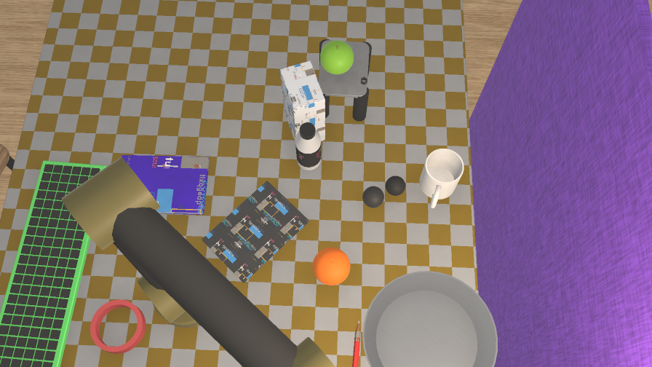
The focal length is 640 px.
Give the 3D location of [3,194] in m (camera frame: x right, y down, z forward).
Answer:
(-1.158, 0.040, 2.294)

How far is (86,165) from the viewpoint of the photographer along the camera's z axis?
1.29 m

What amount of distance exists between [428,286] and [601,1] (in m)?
0.59

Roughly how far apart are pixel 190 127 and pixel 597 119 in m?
0.79

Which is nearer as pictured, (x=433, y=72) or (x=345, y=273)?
(x=345, y=273)

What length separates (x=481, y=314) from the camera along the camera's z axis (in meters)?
1.17

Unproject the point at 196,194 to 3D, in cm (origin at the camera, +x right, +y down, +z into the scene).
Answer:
(-25.9, 2.2, 127.3)

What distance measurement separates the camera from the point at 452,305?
1.20 metres

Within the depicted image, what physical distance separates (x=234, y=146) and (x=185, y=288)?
0.49 meters

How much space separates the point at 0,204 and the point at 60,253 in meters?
1.25

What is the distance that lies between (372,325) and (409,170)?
0.33 meters

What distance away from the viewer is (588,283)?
1.12 m

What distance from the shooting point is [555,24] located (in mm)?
1343

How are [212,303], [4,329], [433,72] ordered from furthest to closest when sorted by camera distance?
[433,72] → [4,329] → [212,303]

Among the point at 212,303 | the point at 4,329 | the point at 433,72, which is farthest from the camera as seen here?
the point at 433,72

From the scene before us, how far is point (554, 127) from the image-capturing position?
1329mm

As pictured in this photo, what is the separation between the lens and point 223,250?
1231 mm

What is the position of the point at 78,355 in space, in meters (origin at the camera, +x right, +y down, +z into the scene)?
(-0.451, 0.313, 1.164)

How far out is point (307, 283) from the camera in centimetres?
121.6

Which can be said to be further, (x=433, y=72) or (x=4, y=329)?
(x=433, y=72)

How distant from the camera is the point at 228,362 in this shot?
1160 millimetres

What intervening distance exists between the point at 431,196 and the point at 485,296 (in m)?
0.70
